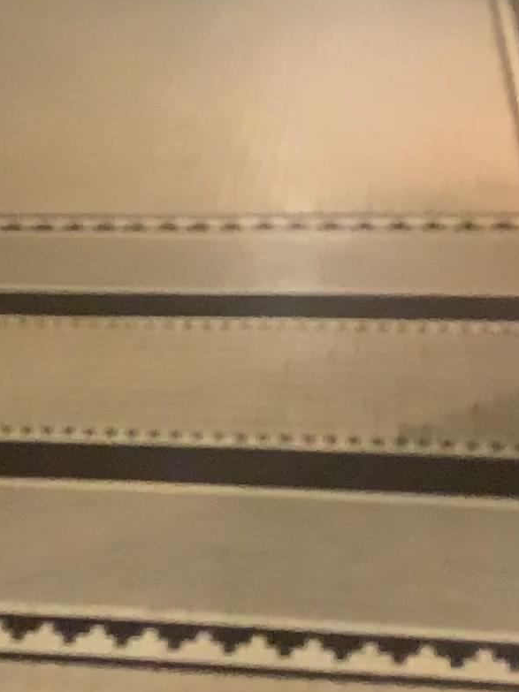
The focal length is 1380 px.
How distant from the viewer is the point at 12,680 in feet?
6.71

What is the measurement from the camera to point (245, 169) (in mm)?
3694

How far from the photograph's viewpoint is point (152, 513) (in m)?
2.39

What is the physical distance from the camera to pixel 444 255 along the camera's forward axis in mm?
3208

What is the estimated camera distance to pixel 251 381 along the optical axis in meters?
2.75

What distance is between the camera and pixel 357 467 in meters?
2.48

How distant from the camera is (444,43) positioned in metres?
4.54

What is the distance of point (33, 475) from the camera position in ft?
8.21

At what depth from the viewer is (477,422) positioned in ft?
8.52
